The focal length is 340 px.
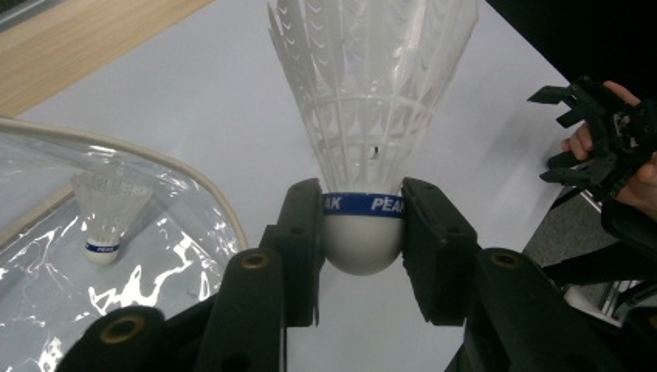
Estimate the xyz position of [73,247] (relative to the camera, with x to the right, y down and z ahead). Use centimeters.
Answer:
(-23.8, 5.7, 31.1)

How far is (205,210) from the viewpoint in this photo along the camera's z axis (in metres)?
0.349

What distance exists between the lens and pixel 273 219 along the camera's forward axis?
36.4 centimetres

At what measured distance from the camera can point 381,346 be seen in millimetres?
362

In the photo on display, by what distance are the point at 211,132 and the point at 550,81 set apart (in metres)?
0.506

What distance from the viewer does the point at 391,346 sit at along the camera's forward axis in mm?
365

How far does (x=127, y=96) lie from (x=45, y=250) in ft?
0.550

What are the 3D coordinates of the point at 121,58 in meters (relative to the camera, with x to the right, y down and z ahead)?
(-0.226, -0.139, 0.363)

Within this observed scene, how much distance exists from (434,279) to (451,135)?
409mm

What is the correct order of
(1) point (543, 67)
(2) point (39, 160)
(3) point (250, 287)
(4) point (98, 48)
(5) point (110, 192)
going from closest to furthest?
(3) point (250, 287), (5) point (110, 192), (2) point (39, 160), (4) point (98, 48), (1) point (543, 67)

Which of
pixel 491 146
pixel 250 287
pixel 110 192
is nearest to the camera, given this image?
pixel 250 287

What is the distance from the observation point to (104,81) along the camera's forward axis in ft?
1.156

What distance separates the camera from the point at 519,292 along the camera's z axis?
2.38 inches

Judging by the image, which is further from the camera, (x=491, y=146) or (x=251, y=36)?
(x=491, y=146)

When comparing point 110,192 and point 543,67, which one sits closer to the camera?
point 110,192

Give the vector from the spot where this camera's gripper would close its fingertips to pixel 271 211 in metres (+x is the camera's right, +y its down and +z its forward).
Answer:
(-0.072, 0.020, 0.252)

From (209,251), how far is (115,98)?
19.0 cm

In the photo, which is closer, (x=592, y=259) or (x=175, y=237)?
(x=175, y=237)

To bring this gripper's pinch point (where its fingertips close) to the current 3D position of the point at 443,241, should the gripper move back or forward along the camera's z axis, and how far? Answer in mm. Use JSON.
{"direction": "back", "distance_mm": 41}

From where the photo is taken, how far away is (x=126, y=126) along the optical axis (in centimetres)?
34.8

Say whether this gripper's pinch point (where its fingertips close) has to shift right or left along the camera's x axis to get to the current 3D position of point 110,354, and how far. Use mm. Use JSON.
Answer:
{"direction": "left", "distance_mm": 43}

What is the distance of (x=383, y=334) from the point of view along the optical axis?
366 millimetres

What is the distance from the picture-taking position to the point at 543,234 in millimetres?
1237

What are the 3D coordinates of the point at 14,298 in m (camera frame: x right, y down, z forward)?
(-0.274, 0.098, 0.291)

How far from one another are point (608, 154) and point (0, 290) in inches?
23.93

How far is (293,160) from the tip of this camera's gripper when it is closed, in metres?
0.280

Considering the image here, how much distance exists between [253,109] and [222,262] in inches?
6.87
